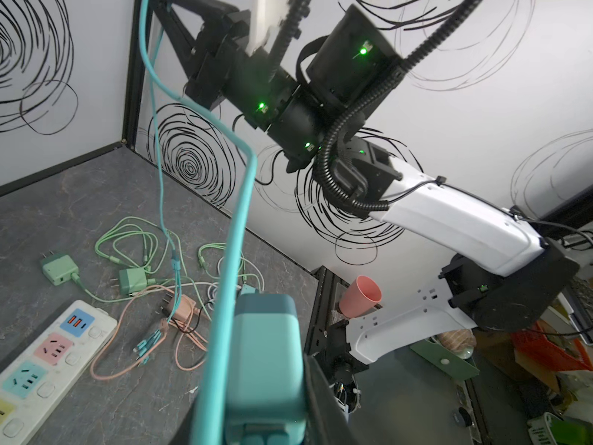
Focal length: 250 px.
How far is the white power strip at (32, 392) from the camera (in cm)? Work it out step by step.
Actual size: about 8.3 cm
Opposite edges: (8, 367), (51, 411)
Apparent size = sqrt((51 - 8)^2 + (411 - 367)^2) = 62 px
Depth = focal length * actual size / apparent size = 250 * 8.3 / 62 = 33.5 cm
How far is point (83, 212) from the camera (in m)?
0.56
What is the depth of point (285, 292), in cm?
67.2
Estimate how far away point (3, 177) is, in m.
0.53
